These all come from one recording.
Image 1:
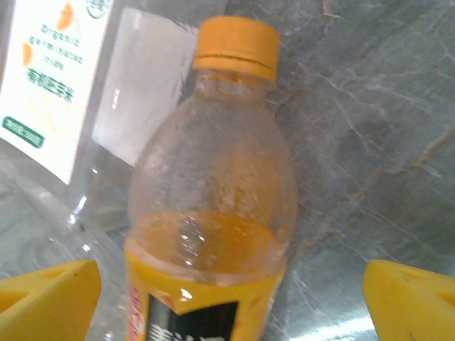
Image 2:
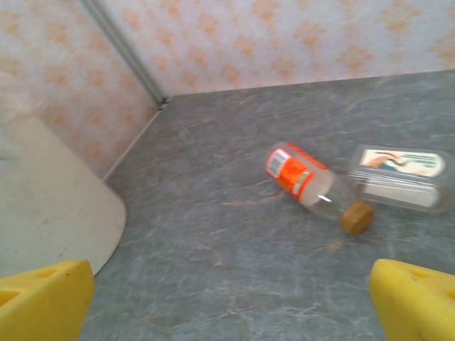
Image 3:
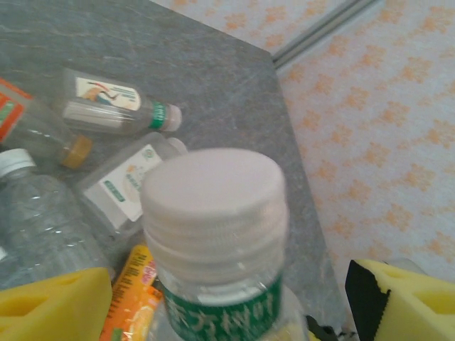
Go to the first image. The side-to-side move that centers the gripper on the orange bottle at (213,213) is 6 millimeters left.
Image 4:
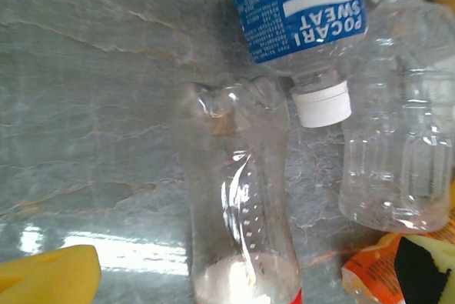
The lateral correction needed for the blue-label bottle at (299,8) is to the right.
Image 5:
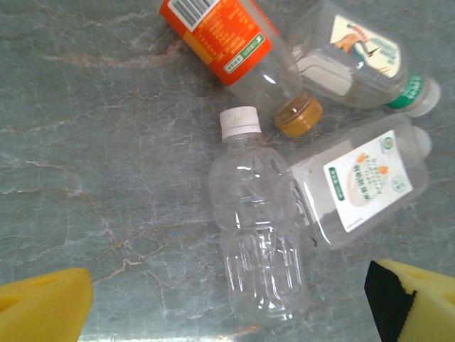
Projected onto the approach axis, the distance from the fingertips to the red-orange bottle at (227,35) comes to 150 millimeters.
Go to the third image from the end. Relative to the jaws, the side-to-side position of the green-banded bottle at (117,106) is 136 millimeters left.
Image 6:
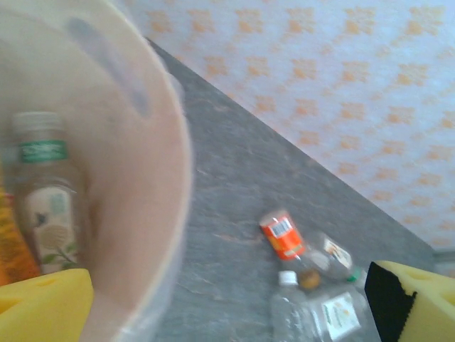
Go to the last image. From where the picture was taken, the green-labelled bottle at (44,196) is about 253 millimeters away.
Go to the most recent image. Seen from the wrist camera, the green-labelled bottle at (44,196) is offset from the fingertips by 166 millimeters left.
